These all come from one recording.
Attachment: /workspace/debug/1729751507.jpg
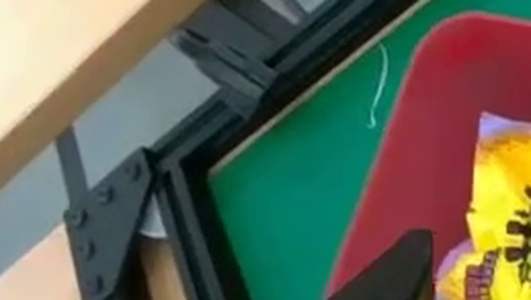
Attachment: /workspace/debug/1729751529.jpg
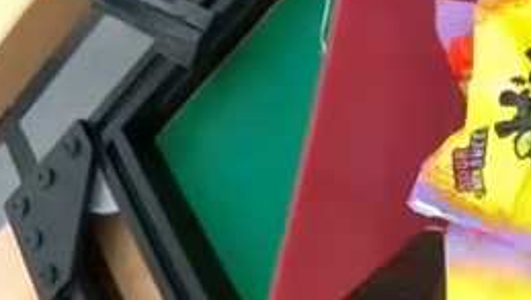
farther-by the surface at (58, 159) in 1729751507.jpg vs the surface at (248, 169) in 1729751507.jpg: 3.6 in
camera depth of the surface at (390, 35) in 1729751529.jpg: 7.7 in
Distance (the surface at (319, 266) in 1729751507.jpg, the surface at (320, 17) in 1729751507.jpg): 4.6 in
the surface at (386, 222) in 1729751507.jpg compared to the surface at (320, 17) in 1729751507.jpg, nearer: the surface at (386, 222) in 1729751507.jpg
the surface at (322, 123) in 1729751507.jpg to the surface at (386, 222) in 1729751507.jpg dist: 4.3 in
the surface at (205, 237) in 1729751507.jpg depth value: 12.7 in
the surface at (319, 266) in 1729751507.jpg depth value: 11.6 in
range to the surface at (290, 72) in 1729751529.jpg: 11.2 in
